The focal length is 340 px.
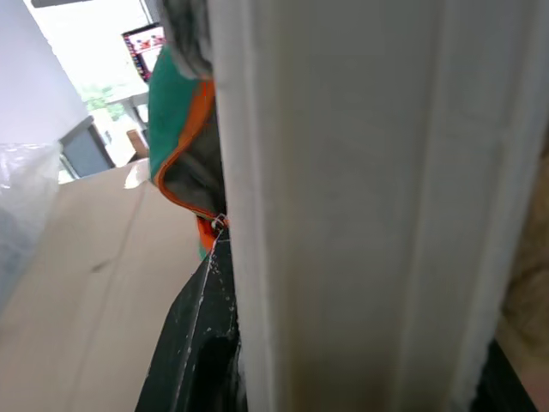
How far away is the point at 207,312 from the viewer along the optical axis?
2.45 inches

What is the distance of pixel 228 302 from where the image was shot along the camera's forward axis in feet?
0.209

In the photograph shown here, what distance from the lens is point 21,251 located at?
1.326 feet

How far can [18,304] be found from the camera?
34.0cm

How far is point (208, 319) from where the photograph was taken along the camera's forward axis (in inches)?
2.41

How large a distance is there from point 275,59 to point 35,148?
1.750 feet

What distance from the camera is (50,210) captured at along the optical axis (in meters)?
0.486

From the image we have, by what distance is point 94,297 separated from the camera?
0.321 metres

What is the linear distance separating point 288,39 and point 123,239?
38.7 centimetres

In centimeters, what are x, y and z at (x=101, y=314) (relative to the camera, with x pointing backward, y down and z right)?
(-29.9, 9.6, -15.4)

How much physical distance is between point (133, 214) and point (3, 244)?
145mm

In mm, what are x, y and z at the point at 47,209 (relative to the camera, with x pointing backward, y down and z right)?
(-475, 3, -322)

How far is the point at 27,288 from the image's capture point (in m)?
0.357

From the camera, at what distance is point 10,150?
1.480 ft

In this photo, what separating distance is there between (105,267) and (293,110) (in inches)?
14.19

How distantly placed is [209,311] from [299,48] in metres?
0.047

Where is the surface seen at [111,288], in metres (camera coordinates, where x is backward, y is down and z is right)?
(-0.323, 0.079, -0.156)
